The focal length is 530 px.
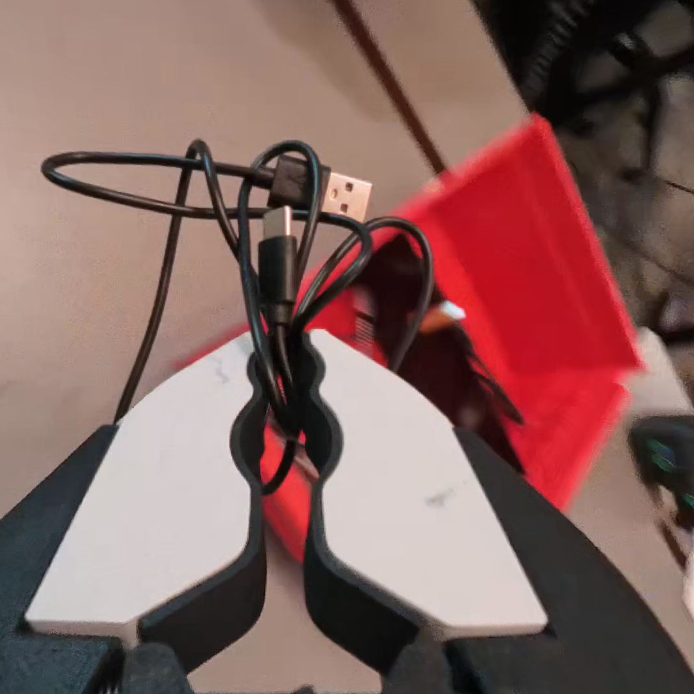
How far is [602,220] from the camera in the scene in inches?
87.14

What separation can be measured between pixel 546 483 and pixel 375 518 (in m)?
0.32

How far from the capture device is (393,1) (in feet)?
1.52

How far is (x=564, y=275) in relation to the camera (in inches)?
17.00

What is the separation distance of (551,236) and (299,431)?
35.4 centimetres

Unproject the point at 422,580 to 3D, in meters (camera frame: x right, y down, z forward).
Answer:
(0.010, 0.031, 0.069)

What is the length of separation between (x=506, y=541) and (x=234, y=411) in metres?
0.05

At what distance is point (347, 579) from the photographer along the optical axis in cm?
7.0

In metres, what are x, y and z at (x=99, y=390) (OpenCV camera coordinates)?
(-0.133, 0.023, 0.267)

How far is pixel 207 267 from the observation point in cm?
31.8

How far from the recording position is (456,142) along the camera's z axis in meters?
0.50

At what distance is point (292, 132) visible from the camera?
0.38 metres

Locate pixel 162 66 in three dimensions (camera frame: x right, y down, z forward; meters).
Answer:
(-0.114, -0.170, 0.318)

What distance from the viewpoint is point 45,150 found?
0.27m

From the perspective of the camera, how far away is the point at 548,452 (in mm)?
389
